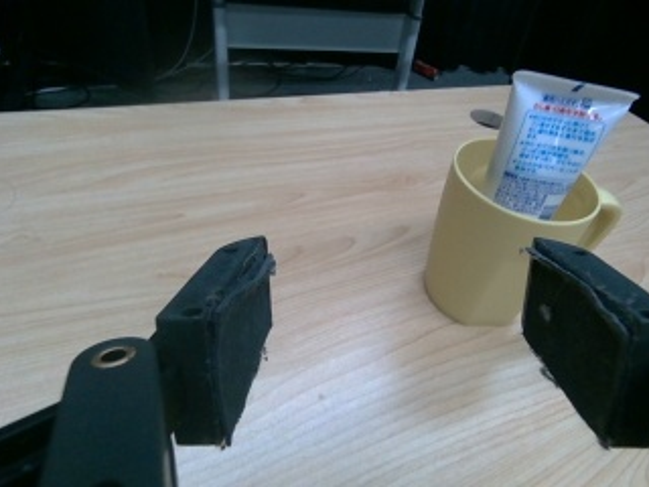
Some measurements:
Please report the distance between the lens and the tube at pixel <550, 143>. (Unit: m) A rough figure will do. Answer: ~0.22 m.
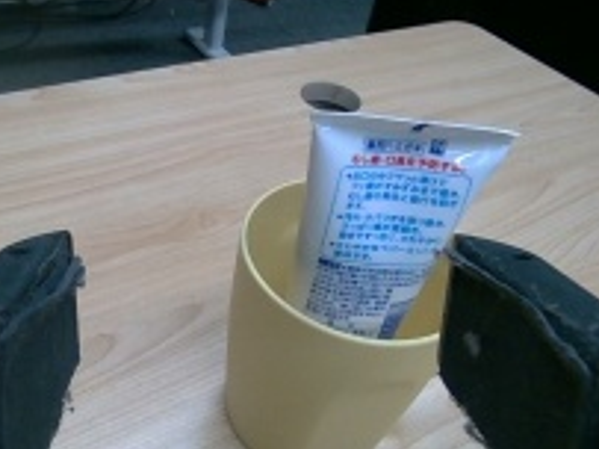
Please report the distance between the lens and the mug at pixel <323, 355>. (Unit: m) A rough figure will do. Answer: ~0.21 m.
